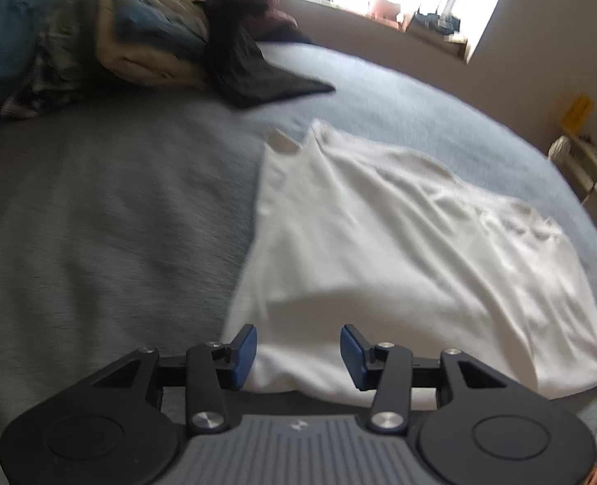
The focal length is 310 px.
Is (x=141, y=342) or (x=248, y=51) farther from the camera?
(x=248, y=51)

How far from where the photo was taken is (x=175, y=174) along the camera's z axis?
0.25m

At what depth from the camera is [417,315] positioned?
188 millimetres

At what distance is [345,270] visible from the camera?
0.669ft

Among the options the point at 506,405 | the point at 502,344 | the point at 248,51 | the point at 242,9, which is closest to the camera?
the point at 506,405

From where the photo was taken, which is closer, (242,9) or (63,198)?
(63,198)

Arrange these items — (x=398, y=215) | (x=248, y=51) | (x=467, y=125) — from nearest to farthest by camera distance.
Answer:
(x=398, y=215)
(x=248, y=51)
(x=467, y=125)

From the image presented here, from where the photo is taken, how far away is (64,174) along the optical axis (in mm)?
220

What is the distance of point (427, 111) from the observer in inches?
23.71

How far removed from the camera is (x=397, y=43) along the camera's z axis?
1305mm

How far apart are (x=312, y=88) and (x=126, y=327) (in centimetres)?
45.7

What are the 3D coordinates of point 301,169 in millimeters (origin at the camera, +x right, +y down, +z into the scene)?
(3, -68, 280)

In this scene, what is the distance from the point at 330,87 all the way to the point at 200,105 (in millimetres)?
254

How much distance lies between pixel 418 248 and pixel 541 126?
1.91 metres

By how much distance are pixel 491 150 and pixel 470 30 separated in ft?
4.46

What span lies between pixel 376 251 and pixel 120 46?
0.36 metres

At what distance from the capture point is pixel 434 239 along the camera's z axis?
0.26 metres

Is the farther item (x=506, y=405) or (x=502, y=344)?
(x=502, y=344)

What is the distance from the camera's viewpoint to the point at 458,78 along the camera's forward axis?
4.398ft

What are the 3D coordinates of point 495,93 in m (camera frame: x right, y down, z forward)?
(1.123, -0.875, 1.321)

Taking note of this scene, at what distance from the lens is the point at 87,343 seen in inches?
5.57

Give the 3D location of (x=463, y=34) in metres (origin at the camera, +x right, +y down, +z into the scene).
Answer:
(1.007, -1.298, 1.331)

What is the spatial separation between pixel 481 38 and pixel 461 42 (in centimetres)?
16.3
